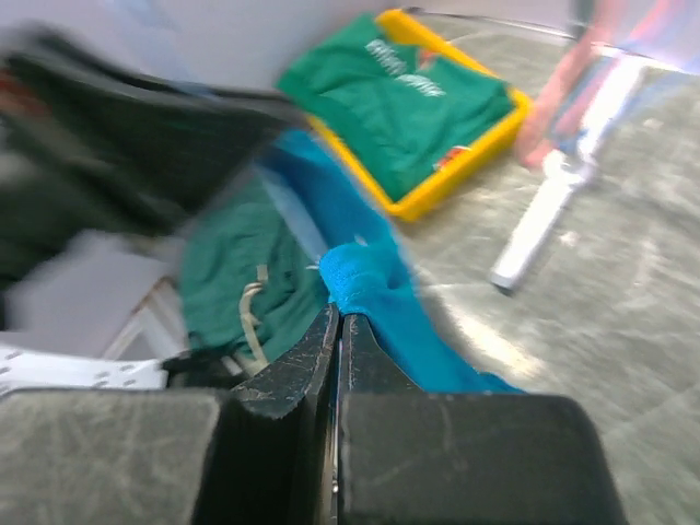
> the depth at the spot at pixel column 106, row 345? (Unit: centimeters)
~81.8 cm.
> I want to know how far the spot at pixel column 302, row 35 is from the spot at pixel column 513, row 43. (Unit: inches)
~14.5 in.
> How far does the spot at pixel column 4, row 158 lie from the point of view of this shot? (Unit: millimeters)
~172 mm.
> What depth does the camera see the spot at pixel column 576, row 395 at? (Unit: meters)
~0.477 m.
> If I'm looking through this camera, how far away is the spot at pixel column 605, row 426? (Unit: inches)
~17.9 in.
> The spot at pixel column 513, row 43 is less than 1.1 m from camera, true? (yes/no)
Yes.
